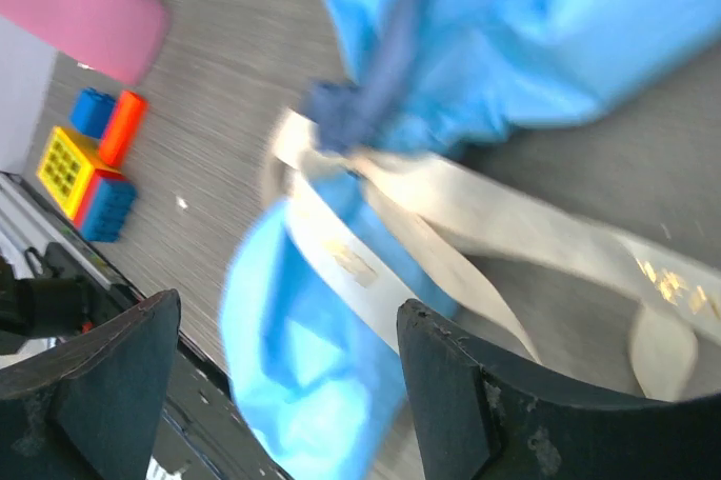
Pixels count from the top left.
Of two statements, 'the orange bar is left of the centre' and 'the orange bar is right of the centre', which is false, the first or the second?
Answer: the second
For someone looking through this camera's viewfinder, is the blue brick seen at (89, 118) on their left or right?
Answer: left
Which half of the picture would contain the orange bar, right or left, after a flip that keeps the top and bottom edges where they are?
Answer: right
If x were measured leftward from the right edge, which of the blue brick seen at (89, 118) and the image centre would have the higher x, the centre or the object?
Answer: the object
